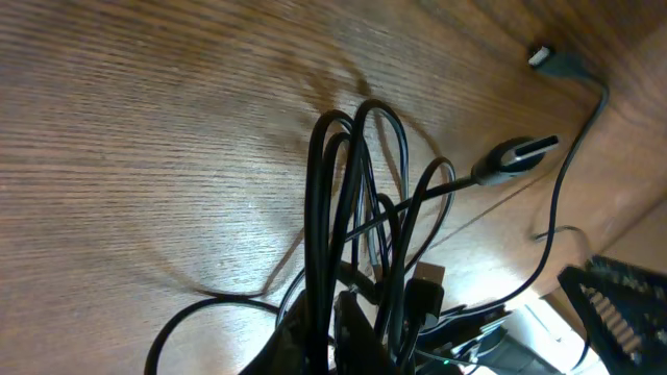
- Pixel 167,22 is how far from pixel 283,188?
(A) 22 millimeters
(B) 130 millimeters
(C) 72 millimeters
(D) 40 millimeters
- C
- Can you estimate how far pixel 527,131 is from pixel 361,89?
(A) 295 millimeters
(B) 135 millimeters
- B
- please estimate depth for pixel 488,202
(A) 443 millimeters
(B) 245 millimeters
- B
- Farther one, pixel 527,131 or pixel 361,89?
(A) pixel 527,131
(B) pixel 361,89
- A
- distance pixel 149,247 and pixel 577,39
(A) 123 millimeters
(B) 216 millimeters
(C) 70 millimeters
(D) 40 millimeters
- B
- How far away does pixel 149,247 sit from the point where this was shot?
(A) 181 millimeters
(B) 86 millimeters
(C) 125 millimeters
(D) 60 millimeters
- C
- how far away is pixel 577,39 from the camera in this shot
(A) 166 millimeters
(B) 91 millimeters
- A
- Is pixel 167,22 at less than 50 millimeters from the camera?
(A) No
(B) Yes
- A
